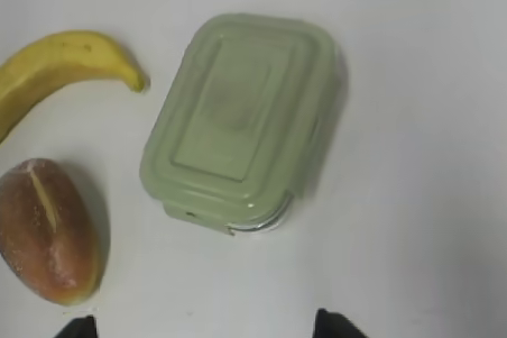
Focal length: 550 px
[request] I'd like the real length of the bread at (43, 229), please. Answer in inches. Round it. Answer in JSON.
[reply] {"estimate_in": 4}
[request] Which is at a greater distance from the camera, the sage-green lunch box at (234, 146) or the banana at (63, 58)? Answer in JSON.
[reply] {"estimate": "banana"}
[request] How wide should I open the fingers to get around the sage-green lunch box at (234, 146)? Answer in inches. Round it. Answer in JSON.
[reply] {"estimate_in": 4}
